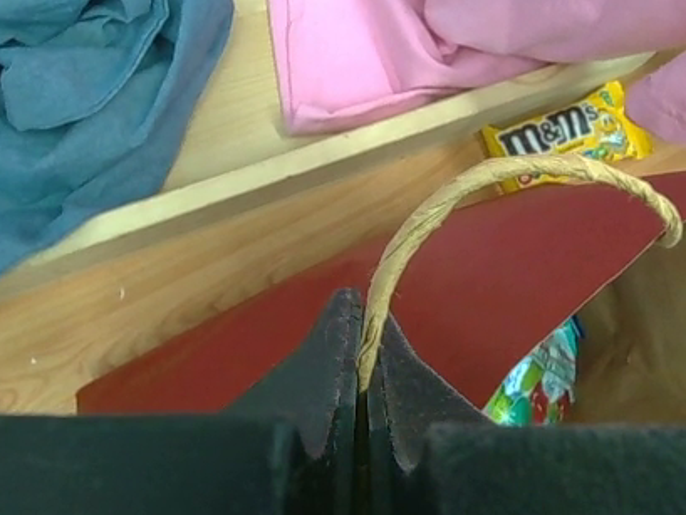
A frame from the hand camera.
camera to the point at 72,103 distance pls 0.350 m.
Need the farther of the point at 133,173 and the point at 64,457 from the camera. The point at 133,173 is farther.
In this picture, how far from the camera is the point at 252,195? Roughly 0.407 m from the viewpoint.
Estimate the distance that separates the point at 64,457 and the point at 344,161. Estimated: 0.391 m.
